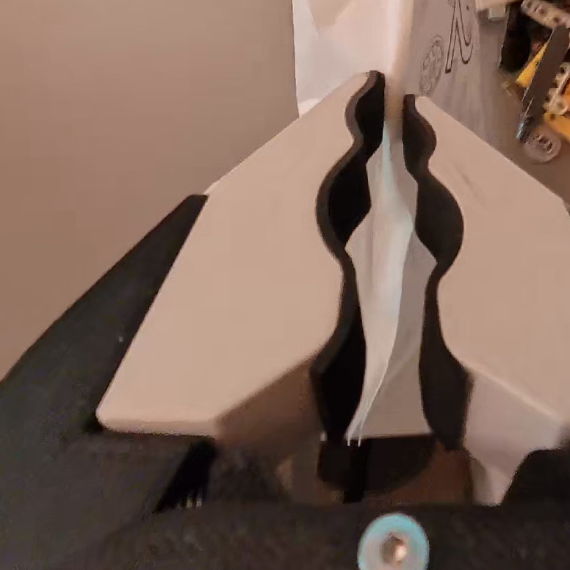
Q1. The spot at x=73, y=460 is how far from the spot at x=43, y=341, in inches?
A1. 0.7 in

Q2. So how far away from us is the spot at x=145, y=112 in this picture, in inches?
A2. 13.1 in

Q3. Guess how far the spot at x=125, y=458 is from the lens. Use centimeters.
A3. 7.1 cm

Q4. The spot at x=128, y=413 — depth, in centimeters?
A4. 7.5 cm

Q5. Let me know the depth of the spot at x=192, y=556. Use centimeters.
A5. 5.9 cm

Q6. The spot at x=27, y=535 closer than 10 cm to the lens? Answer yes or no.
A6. yes

